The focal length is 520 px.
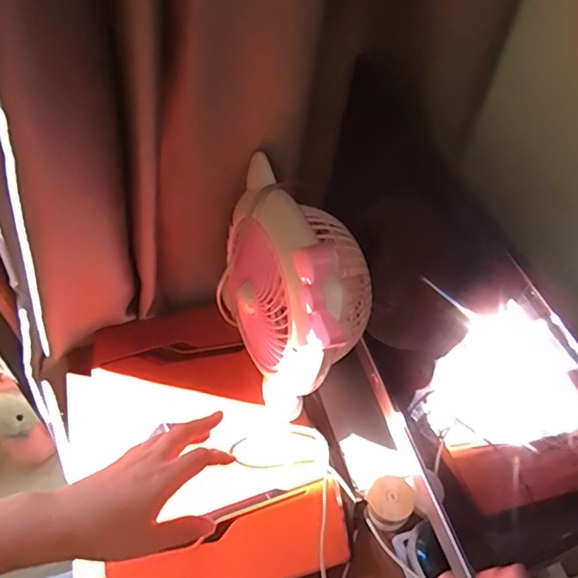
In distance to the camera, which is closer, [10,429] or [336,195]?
[336,195]

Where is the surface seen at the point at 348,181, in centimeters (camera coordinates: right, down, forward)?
(7.9, -14.2, 68.2)

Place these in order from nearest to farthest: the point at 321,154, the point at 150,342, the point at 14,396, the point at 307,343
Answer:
the point at 307,343 → the point at 321,154 → the point at 150,342 → the point at 14,396

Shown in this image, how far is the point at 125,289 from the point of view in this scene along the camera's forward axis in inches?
26.60

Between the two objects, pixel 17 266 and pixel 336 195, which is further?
pixel 336 195

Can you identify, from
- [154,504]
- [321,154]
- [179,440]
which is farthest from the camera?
[321,154]

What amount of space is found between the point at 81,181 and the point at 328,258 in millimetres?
242

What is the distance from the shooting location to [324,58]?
0.545 meters

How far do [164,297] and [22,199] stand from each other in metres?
0.313

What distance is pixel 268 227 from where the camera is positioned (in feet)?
1.867

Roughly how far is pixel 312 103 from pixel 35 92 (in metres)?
0.297

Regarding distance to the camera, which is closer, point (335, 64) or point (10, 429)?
point (335, 64)

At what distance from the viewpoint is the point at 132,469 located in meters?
0.389

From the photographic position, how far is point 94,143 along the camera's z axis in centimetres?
45.8

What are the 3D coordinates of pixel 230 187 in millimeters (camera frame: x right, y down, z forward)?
(-73, -128, 647)

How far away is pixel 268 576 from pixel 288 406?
0.189 metres

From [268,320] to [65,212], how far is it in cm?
24.6

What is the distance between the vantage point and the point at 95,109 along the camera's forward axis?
436mm

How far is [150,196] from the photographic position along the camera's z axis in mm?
558

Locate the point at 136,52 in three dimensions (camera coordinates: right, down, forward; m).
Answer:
(-0.129, -0.200, 0.436)

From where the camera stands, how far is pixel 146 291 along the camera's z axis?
698 millimetres

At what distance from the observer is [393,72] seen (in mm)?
588

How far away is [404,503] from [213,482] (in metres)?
0.228
